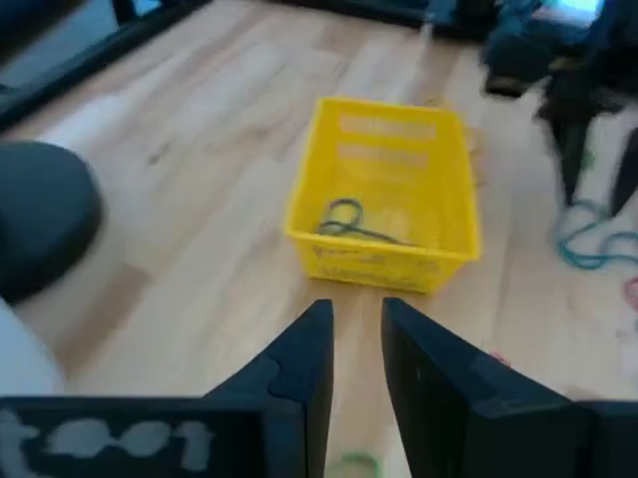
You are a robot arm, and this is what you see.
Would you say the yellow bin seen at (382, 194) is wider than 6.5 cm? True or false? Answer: True.
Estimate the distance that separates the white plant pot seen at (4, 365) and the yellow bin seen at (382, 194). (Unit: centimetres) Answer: 26.9
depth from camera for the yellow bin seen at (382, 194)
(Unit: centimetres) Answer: 35.3
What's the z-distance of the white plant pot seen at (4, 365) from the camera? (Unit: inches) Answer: 7.5
